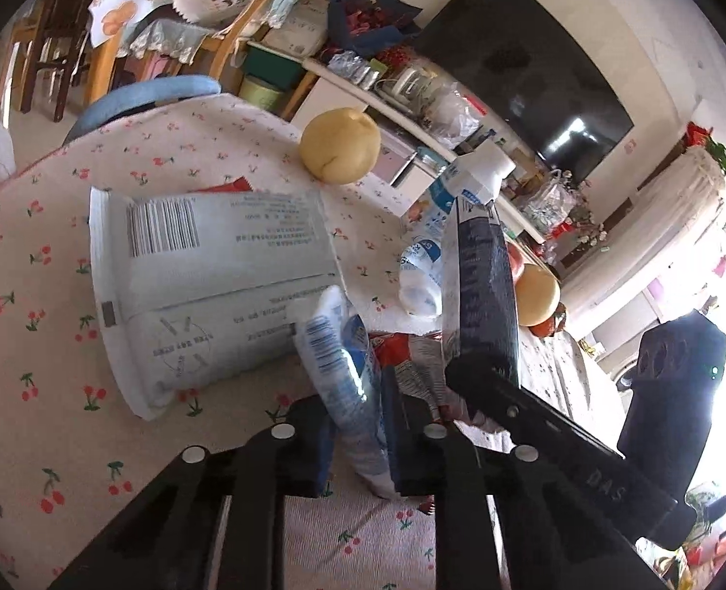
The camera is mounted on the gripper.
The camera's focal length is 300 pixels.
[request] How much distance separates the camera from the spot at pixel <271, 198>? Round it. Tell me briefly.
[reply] Roughly 15 cm from the viewpoint.
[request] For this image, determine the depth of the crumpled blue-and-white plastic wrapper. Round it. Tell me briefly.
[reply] About 9 cm from the camera.
